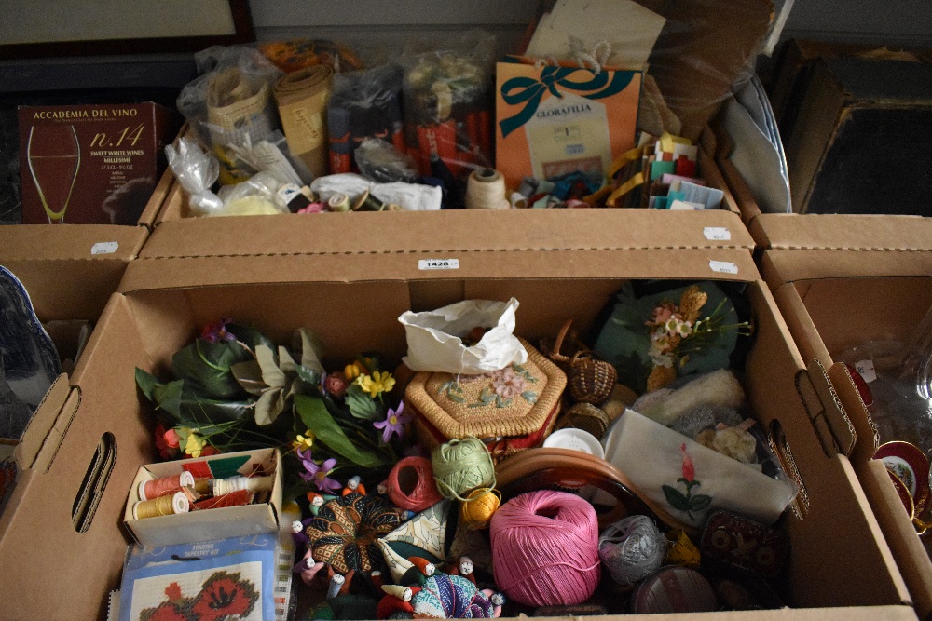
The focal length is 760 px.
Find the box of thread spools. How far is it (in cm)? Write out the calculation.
Pixel: (206, 498)
Endpoints: (126, 513), (280, 483)
Span in pixels = sqrt((280 - 126)**2 + (513 - 483)**2) = 157 px
Real span ~ 13.1 cm
Distance from the camera = focal length * real span / span in pixels = 760 * 13.1 / 157 = 63.4 cm
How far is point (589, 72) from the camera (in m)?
0.76
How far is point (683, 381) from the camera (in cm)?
69.8
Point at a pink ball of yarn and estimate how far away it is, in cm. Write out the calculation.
Pixel: (546, 548)
Endpoints: (528, 492), (562, 604)
Span in pixels = sqrt((562 - 528)**2 + (604 - 492)**2) = 117 px
Real span ~ 9.1 cm
Distance from the camera = focal length * real span / span in pixels = 760 * 9.1 / 117 = 59.1 cm
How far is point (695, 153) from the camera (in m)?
0.78
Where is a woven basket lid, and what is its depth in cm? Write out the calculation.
Pixel: (490, 399)
Endpoints: (412, 407), (565, 386)
Span in pixels = sqrt((565 - 412)**2 + (407 - 386)**2) = 154 px
Real span ~ 13.5 cm
Distance from the camera = focal length * real span / span in pixels = 760 * 13.5 / 154 = 66.6 cm
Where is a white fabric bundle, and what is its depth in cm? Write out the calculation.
Pixel: (691, 473)
Endpoints: (605, 438), (782, 512)
Span in pixels = sqrt((782 - 605)**2 + (512 - 438)**2) = 192 px
Real span ~ 16.3 cm
Distance from the camera = focal length * real span / span in pixels = 760 * 16.3 / 192 = 64.5 cm
